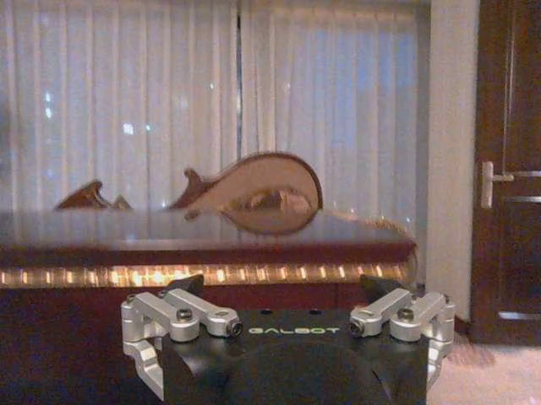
[INFO] depth at point (214, 74): 261 centimetres.
[INFO] measured depth of point (215, 114): 263 centimetres.
[INFO] deeper object, point (475, 47) vs point (370, 143): Point (370, 143).
[INFO] depth reading for point (373, 169): 277 centimetres.
[INFO] which farther point (404, 178) vs point (488, 376): Point (404, 178).
